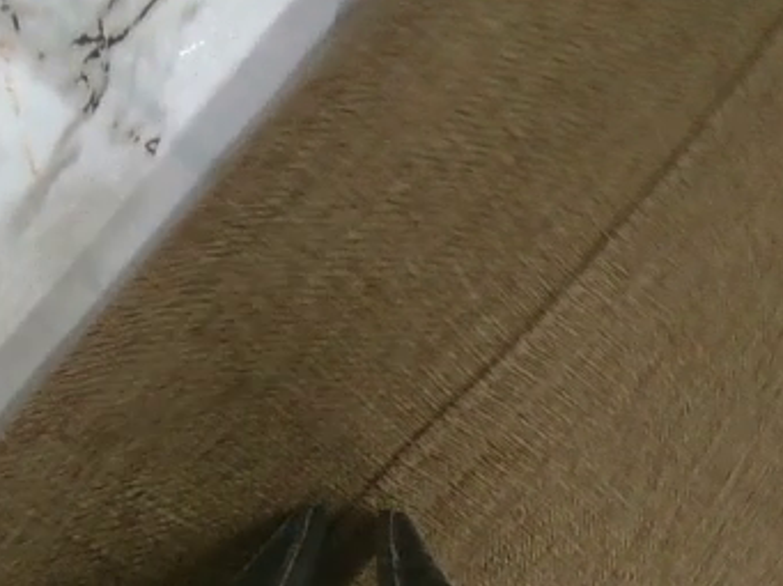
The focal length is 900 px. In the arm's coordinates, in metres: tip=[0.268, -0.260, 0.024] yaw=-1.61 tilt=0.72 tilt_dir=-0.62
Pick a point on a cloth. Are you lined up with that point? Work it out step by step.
Cloth: pixel (639, 224)
Spot straight below the gripper: (346, 529)
Offset right in the picture ≈ 0.054 m
Offset up in the picture ≈ 0.048 m
Picture right, in the arm's axes = (cos(yaw), sin(yaw)) = (cos(-1.61), sin(-1.61)) = (-0.039, -0.999)
Picture up, in the arm's axes = (-sin(yaw), cos(yaw)) = (0.999, -0.039)
Move = offset right × picture right + offset up × picture up = 0.054 × (-0.039, -0.999) + 0.048 × (0.999, -0.039) = (0.046, -0.056) m
New position = tip + move = (0.268, -0.260) + (0.046, -0.056) = (0.314, -0.316) m
Distance to move = √(0.046² + (-0.056)²) = 0.072 m
Lined up (within 0.02 m)? 0.072 ≥ 0.02, so no
